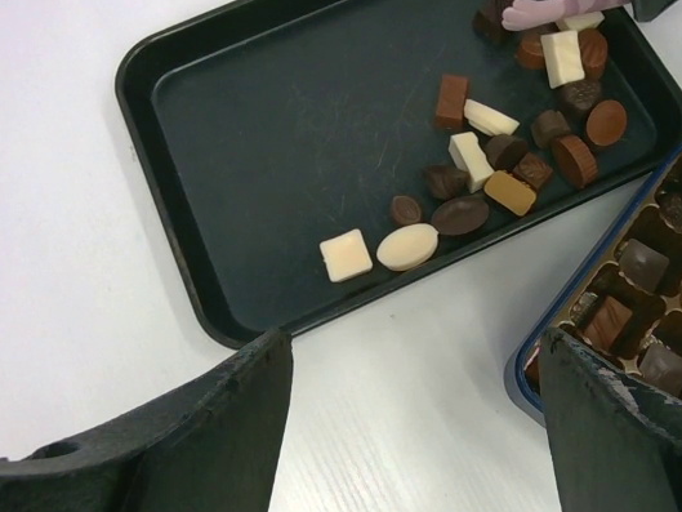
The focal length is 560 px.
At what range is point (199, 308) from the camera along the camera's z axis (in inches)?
13.79

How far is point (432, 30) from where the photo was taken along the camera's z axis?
0.408m

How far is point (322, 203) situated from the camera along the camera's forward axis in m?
0.382

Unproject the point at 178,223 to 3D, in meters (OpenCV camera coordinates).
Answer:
(-0.102, -0.020, 0.376)

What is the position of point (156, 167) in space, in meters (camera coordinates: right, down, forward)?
(-0.120, -0.059, 0.391)

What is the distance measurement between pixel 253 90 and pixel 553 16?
8.61 inches

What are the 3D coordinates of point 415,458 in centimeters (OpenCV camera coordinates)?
(4.5, 12.0, 32.5)

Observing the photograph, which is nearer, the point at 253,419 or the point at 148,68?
the point at 253,419

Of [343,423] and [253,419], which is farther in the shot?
[343,423]

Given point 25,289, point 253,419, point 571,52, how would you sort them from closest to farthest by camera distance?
point 253,419, point 571,52, point 25,289

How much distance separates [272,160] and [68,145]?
0.149 m

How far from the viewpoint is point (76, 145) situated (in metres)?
0.427

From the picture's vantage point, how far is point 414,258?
344 millimetres

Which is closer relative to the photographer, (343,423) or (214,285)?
(343,423)

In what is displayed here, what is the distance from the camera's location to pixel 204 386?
0.106 m

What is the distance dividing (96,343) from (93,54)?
0.724 feet

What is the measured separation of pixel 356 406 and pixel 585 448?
251 mm

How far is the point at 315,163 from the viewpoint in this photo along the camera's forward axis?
392 mm

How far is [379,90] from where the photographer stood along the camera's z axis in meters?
0.400

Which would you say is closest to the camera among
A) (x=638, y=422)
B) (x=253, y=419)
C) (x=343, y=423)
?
(x=638, y=422)

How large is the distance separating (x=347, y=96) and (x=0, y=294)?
268 millimetres

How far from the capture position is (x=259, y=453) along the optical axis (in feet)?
0.389

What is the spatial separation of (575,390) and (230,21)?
388 mm
